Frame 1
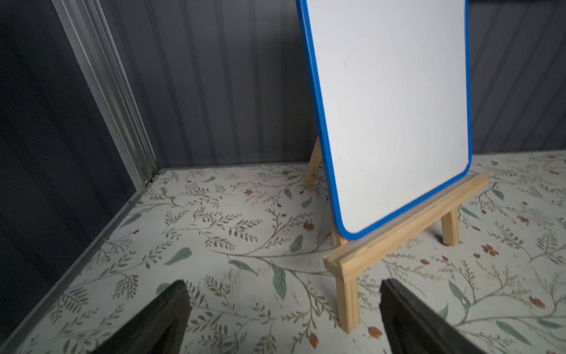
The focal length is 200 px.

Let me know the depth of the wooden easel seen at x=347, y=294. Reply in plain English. Roughly 17.1 centimetres.
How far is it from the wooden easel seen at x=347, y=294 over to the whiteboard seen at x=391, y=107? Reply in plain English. They're about 15.9 centimetres apart.
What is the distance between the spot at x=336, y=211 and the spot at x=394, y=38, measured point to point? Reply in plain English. Somewhere around 14.9 centimetres.
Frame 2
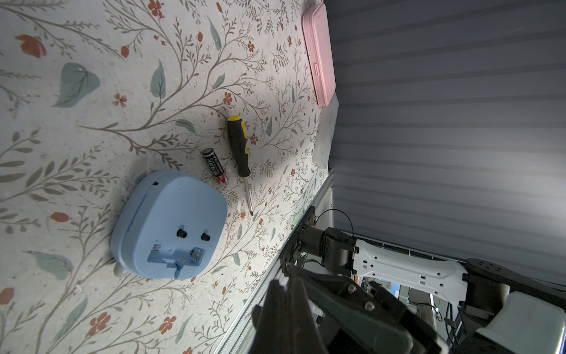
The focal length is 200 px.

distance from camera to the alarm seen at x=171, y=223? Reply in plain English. The camera is 17.3 centimetres from the alarm seen at x=171, y=223.
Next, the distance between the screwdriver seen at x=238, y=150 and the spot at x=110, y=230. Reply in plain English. Somewhere around 15.2 centimetres.
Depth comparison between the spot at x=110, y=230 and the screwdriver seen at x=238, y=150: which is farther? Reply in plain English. The screwdriver seen at x=238, y=150, I'd say.
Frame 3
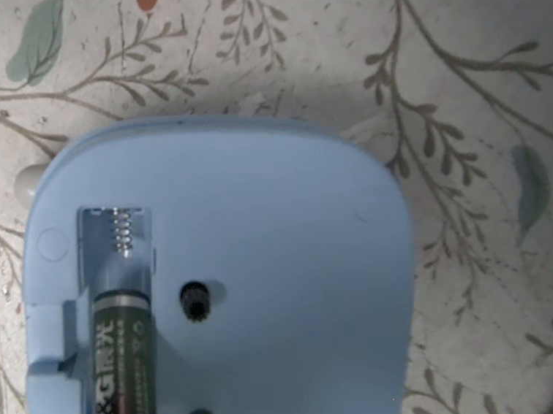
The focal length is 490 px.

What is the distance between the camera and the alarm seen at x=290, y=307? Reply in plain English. It's about 11.5 centimetres away.
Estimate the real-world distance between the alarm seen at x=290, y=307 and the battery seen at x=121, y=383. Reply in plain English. They're about 4.0 centimetres apart.
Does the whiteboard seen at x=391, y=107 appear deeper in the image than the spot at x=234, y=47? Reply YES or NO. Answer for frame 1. NO.
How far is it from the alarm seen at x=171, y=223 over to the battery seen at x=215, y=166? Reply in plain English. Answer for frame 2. Around 8.8 centimetres.
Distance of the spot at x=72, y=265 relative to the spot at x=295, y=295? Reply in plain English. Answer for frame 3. 5.0 centimetres or so.
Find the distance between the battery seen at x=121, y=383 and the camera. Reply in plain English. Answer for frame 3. 9.7 centimetres from the camera.
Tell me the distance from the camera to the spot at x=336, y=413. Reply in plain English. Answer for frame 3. Around 12.3 centimetres.
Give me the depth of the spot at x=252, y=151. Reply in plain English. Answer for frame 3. Close to 10.6 centimetres.
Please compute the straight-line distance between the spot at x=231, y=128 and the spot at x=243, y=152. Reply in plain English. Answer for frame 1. It comes to 5.5 centimetres.
